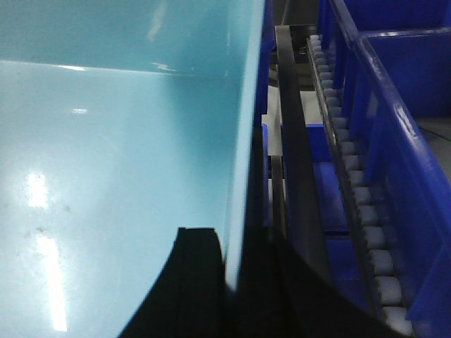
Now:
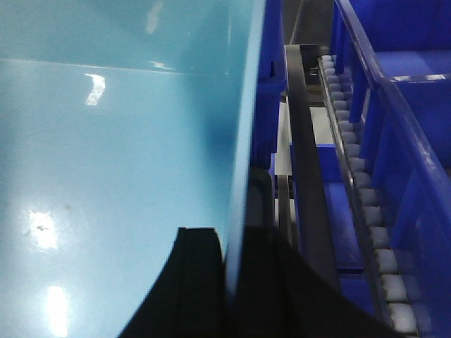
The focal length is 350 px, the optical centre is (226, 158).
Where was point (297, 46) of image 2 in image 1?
[287, 26]
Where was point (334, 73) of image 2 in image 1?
[320, 50]
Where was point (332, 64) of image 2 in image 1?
[319, 42]
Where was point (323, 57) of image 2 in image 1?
[311, 36]
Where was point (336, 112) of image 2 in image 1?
[321, 82]
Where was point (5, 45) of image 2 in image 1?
out of view
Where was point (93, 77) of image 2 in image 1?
hidden
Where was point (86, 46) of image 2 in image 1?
out of view
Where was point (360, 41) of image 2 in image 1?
[340, 9]
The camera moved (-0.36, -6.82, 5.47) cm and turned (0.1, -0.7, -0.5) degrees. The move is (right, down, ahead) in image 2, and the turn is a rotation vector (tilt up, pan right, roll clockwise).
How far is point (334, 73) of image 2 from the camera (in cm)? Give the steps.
Match in image 1: (320, 50)
Lens distortion: small
Without the rotation = (320, 50) rotated by (-0.1, 0.7, 0.5) degrees = (325, 51)
Parallax in y = 51 - 73 = -22 px
Pixels from centre = 51 - 158 = -107 px
Depth = (focal length × move down - pixels from centre × move ahead) / parallax = (350 × (-6.82) - (-107) × 5.47) / (-22) = (-2387 - (-585.29)) / (-22) = -1801.71 / (-22) = 81.9 cm
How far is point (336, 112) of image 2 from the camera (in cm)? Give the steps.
Match in image 1: (321, 82)
Lens distortion: small
Without the rotation = (321, 82) rotated by (-0.1, 0.7, 0.5) degrees = (326, 83)
Parallax in y = 83 - 112 = -29 px
Pixels from centre = 83 - 158 = -75 px
Depth = (focal length × move down - pixels from centre × move ahead) / parallax = (350 × (-6.82) - (-75) × 5.47) / (-29) = (-2387 - (-410.25)) / (-29) = -1976.75 / (-29) = 68.2 cm
